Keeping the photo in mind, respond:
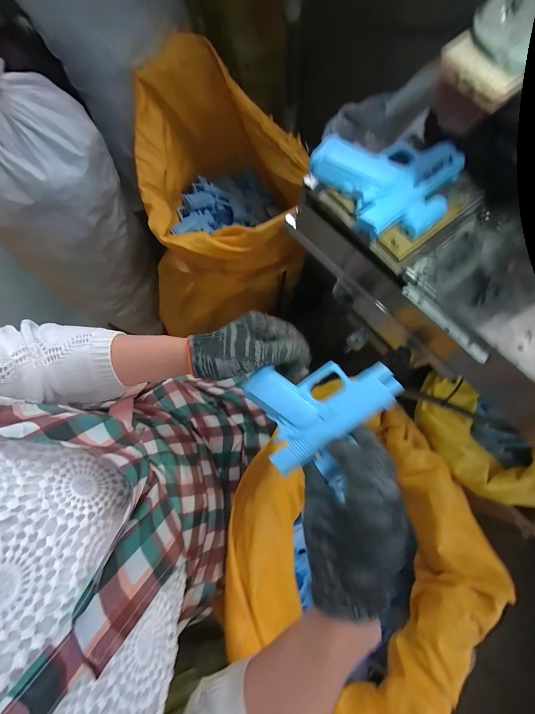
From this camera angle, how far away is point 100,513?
0.21 metres

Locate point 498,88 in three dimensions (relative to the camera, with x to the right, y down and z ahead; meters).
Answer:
(0.141, -0.164, 0.153)

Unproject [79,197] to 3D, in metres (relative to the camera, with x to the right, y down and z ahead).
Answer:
(-0.441, -0.374, 0.585)

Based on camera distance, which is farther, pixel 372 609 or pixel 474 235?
pixel 474 235

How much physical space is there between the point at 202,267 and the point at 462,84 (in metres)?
0.48

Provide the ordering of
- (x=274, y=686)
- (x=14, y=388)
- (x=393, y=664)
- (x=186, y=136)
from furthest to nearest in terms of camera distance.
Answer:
(x=186, y=136)
(x=393, y=664)
(x=14, y=388)
(x=274, y=686)

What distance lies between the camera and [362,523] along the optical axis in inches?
7.01

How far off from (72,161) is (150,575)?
79.3 cm

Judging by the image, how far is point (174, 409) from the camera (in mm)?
423

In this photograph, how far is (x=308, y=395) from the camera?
25.9 centimetres

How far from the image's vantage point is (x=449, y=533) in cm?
40.4

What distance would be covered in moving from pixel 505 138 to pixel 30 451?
51.2 cm

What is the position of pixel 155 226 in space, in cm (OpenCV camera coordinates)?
(-26.5, -30.8, 58.9)

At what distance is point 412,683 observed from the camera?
0.33m

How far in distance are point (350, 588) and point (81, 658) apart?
0.566 feet

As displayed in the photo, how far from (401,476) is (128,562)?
0.44 m

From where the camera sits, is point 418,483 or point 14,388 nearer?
point 14,388

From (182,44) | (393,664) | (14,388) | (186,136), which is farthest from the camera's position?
(186,136)

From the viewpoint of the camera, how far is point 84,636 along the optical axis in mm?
155

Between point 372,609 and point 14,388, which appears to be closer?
point 372,609

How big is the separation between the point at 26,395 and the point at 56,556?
0.546 feet

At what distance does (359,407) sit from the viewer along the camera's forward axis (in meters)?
0.24

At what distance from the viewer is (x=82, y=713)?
0.14 m
